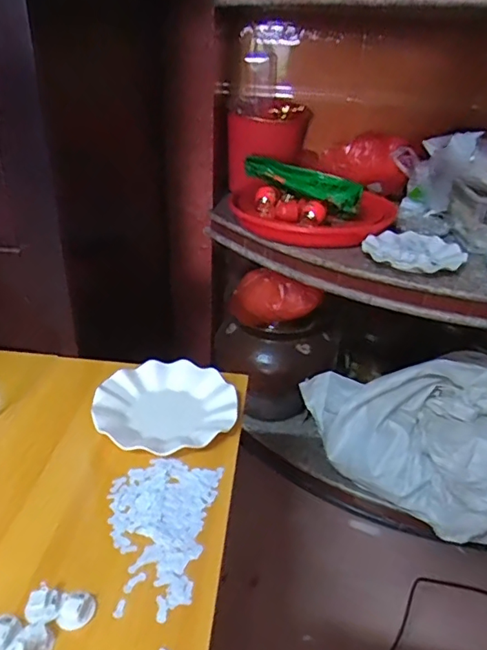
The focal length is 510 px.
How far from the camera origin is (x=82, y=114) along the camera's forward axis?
121.7cm

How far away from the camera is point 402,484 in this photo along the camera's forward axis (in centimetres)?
104.4

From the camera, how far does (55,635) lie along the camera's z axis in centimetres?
43.3

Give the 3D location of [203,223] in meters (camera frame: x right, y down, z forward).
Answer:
(-0.098, -0.250, 1.261)

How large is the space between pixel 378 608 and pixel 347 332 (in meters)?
0.681

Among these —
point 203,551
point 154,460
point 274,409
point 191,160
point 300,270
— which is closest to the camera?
point 203,551

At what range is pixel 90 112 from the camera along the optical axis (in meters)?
1.209

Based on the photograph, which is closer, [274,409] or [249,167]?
[249,167]

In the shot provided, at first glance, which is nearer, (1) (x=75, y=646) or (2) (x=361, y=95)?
(1) (x=75, y=646)

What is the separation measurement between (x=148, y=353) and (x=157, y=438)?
3.046ft

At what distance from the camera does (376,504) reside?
1.179 m

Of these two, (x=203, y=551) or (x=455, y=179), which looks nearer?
(x=203, y=551)

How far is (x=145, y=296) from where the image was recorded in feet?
4.855

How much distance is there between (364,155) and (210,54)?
1.355 feet

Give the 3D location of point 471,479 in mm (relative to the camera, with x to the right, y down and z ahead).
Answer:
(436, 294, 981)

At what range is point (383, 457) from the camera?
106.6cm

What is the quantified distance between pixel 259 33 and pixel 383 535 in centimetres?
125.4

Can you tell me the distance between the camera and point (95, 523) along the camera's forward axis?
0.538 m

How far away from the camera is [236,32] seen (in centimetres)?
124.4

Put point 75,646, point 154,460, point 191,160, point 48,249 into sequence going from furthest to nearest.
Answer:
point 191,160 > point 48,249 > point 154,460 > point 75,646

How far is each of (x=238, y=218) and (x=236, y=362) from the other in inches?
16.36

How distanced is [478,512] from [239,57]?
1150 mm

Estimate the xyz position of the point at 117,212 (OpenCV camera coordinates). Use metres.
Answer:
(-0.333, -0.295, 1.354)
